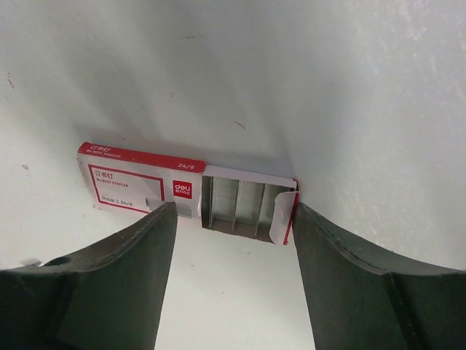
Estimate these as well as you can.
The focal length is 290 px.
Query: How long is the box located at (217, 198) from one end to the other?
1: 27 mm
2: 239 mm
3: 55 mm
4: 115 mm
Result: 4
Query: What distance separates the box located at (217, 198) from the camera?
1: 368 mm
2: 148 mm
3: 233 mm
Result: 2
